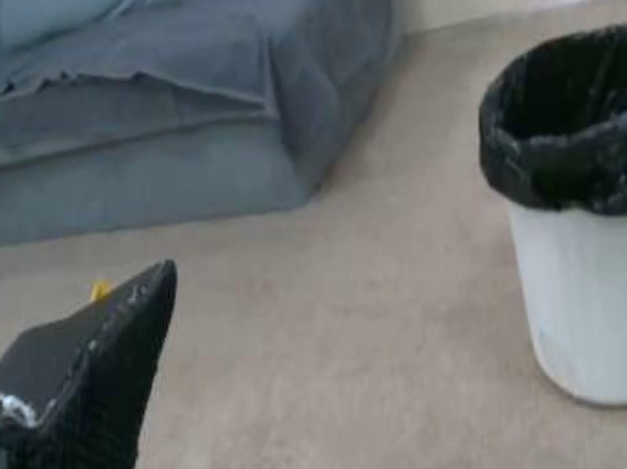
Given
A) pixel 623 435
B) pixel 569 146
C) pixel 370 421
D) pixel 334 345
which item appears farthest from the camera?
pixel 334 345

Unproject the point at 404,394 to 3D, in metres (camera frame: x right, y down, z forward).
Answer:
(0.118, 0.155, 0.748)

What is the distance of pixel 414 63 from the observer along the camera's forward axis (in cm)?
159.4

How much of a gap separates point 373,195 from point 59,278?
731mm

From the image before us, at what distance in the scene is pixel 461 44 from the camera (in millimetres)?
1584

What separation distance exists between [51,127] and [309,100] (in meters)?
0.61

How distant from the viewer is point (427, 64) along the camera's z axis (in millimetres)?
1564

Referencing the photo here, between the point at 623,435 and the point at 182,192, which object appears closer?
the point at 623,435

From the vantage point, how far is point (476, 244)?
0.93 m

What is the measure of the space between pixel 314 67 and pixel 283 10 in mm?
94

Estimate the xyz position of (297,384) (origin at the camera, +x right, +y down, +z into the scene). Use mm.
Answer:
(-22, 160, 830)

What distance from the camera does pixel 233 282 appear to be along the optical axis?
109.8 centimetres

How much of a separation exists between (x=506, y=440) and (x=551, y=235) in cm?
18.8

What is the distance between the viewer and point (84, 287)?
129.9cm

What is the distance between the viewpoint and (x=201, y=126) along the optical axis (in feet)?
3.99

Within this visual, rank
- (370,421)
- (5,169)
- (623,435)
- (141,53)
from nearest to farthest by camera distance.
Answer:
1. (623,435)
2. (370,421)
3. (141,53)
4. (5,169)

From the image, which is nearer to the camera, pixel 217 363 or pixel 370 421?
pixel 370 421

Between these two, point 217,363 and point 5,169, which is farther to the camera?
point 5,169

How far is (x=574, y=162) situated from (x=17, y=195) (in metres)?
1.40

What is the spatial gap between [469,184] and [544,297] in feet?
1.52

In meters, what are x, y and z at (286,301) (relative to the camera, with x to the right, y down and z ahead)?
(-0.043, 0.086, 0.994)

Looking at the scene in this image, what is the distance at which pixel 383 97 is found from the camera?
4.918 feet

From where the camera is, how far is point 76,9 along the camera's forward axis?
1684 millimetres
